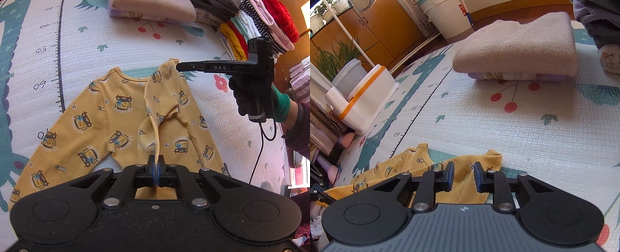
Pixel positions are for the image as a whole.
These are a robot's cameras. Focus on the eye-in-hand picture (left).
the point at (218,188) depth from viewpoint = 6.7 centimeters.
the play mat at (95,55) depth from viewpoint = 28.3 centimeters.
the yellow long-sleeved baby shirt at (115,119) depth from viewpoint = 26.3 centimeters.
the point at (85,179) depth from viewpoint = 7.8 centimeters.
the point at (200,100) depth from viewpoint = 35.1 centimeters.
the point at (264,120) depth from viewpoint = 26.8 centimeters.
